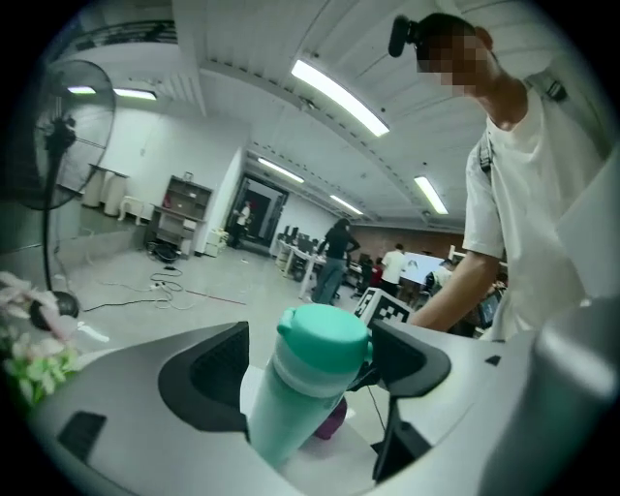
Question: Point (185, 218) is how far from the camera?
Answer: The depth is 1991 mm.

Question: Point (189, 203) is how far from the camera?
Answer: The depth is 2155 mm.

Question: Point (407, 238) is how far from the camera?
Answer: The depth is 4132 mm.

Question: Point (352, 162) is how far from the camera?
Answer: The depth is 2789 mm.

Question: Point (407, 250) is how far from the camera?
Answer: The depth is 4023 mm.

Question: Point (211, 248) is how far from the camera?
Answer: The depth is 2728 mm.

